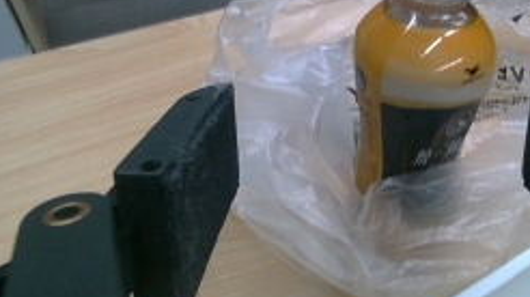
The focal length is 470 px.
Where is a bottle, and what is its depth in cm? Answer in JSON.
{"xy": [425, 67], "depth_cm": 17.2}
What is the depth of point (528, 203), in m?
0.177
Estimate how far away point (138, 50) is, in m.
0.400
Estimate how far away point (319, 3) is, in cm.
31.0
